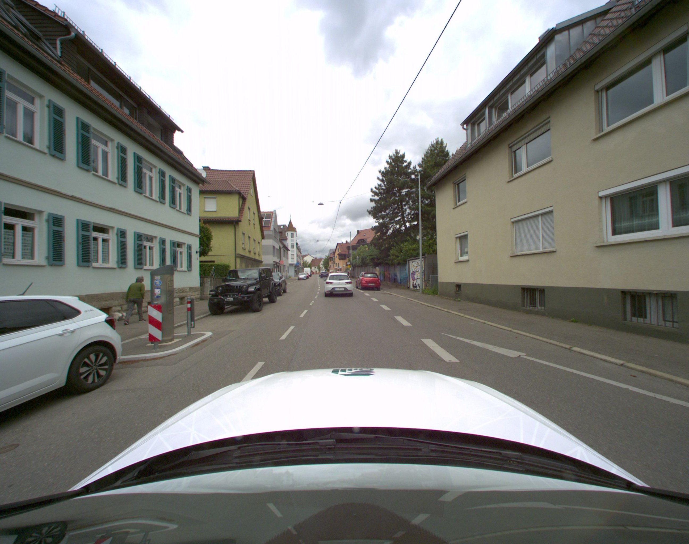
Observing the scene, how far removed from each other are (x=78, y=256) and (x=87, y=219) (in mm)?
1196

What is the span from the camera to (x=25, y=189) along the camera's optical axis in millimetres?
6438

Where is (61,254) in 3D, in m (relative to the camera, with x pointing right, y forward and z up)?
(-8.05, 7.20, 0.45)

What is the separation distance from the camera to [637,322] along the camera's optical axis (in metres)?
6.06

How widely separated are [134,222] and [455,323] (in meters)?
12.2

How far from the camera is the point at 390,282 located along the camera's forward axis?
25824mm

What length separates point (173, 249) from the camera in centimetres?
1228

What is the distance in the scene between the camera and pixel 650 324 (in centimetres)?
580

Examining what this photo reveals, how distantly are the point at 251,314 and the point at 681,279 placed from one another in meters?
11.8

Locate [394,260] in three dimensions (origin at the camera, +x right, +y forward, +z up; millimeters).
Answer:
(3854, 22112, 882)

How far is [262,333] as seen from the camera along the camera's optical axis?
660 cm

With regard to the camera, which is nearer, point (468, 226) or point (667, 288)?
point (667, 288)

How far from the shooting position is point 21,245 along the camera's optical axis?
21.0 ft

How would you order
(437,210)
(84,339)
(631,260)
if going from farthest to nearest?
1. (437,210)
2. (631,260)
3. (84,339)

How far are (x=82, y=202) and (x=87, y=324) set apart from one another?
6.68 m

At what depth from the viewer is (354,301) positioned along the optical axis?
13.1 metres

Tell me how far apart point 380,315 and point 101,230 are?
1071cm

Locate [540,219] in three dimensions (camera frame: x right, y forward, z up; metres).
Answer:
(6.45, 8.69, 1.72)

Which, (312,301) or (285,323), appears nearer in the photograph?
(285,323)

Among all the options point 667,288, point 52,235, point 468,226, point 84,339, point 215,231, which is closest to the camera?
point 84,339

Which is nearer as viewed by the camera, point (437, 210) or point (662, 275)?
point (662, 275)

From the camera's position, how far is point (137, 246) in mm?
10001

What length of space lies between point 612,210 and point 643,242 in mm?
2199
